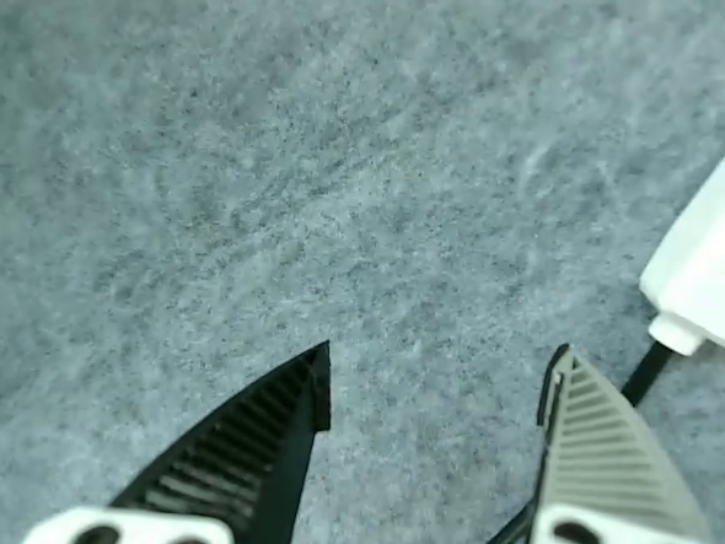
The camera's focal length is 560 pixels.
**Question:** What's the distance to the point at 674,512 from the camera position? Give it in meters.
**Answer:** Roughly 0.080 m

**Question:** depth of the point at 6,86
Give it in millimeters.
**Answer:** Roughly 144 mm

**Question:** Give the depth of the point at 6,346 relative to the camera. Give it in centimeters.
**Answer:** Roughly 16.7 cm

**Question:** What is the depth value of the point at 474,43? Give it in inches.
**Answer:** Roughly 5.1 in

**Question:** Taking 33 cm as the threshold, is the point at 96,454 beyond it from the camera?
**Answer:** Nope

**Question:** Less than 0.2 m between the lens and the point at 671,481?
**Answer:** Yep

